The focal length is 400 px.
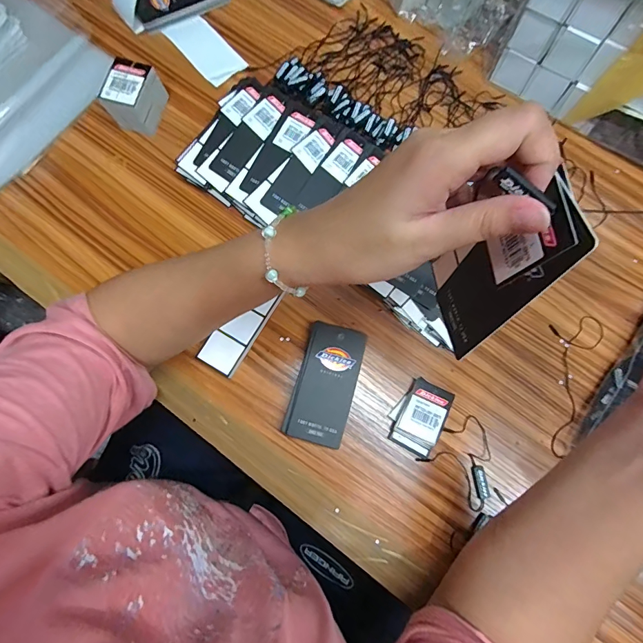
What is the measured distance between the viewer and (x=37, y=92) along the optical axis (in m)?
0.438

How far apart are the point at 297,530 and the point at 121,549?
0.828 ft

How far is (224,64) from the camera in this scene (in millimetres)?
460

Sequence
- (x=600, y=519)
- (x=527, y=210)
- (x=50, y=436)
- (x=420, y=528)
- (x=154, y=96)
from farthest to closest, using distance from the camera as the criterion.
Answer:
(x=154, y=96) → (x=420, y=528) → (x=50, y=436) → (x=600, y=519) → (x=527, y=210)

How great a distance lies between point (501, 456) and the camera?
375 mm

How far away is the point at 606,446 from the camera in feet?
0.666

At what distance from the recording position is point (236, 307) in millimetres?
265

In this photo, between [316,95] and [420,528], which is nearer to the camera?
[420,528]

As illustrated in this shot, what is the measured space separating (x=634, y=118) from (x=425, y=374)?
330 millimetres

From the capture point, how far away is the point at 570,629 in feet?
0.780

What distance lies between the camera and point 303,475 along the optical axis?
37.0 centimetres

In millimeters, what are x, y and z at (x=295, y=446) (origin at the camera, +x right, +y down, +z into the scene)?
(-24, 117, 374)

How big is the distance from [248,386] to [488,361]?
0.235 metres

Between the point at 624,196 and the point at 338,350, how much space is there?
34.8 cm

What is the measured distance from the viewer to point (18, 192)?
419 millimetres

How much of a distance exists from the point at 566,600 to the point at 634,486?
0.303ft

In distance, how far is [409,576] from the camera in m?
0.348

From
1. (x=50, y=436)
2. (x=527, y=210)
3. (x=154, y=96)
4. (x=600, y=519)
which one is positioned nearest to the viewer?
(x=527, y=210)

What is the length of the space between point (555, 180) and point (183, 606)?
1.023ft

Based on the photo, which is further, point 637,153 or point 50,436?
point 637,153

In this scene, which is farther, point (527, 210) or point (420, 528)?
point (420, 528)

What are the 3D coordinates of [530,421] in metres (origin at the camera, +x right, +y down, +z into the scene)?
(0.200, 0.095, 0.381)

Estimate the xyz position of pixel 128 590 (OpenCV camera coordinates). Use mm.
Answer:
(-104, 146, 216)
